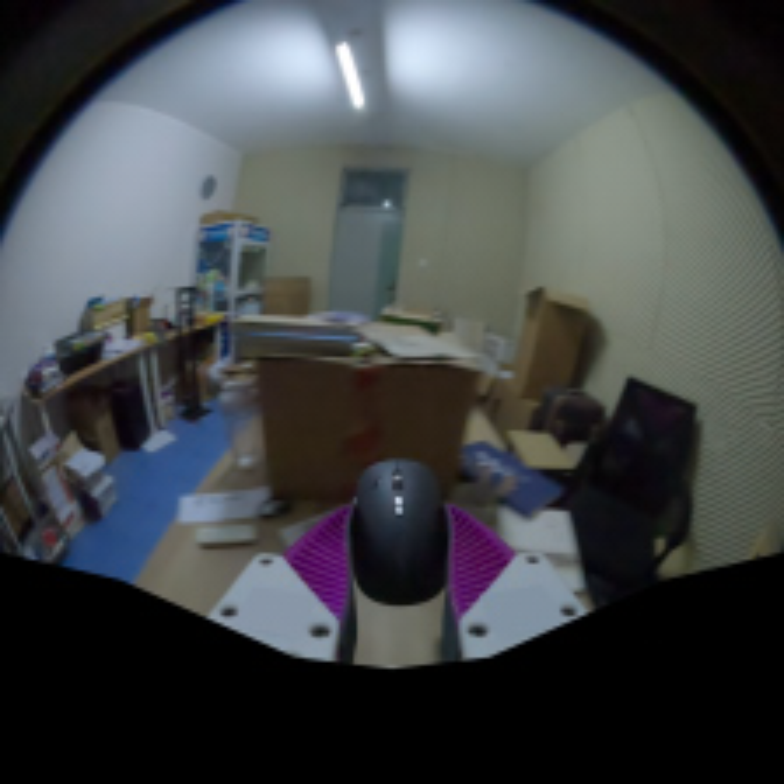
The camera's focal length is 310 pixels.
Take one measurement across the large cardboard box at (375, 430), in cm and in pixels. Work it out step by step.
Real size ≈ 38.3 cm
Endpoints: (264, 430), (463, 430)
Apparent size = 463 - 264 = 199 px
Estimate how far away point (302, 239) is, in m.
3.40
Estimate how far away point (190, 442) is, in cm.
192.7
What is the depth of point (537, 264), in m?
2.88
